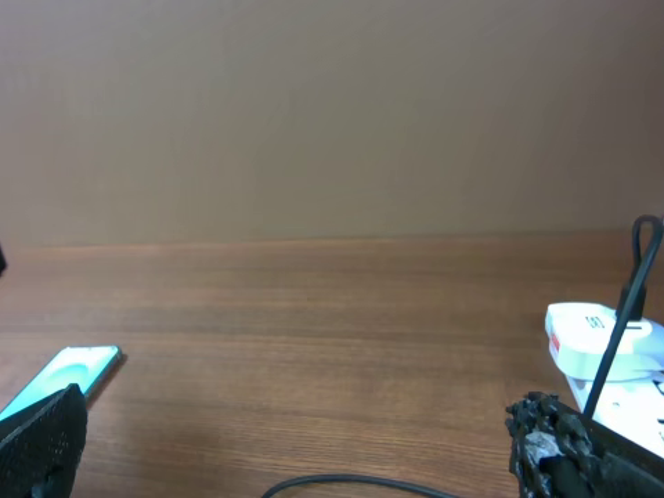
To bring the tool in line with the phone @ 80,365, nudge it left.
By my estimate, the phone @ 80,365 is 16 in from the camera.
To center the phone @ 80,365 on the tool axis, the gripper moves 8 in left and 8 in down.
